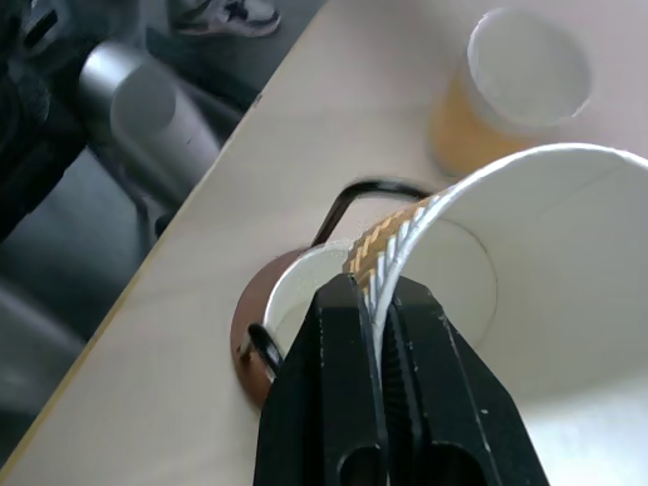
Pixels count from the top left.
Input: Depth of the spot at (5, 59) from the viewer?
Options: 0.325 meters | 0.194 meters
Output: 0.325 meters
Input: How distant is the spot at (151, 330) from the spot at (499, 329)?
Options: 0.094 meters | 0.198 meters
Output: 0.198 meters
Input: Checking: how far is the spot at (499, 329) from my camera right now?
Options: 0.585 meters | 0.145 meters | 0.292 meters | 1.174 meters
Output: 0.145 meters
